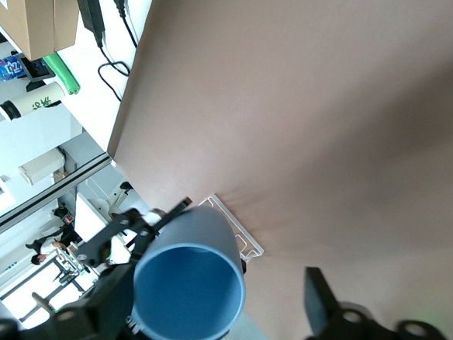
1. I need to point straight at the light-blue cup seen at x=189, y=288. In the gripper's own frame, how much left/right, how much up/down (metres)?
0.036 m left / 0.064 m down
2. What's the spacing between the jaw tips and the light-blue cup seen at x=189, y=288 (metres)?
about 0.124 m
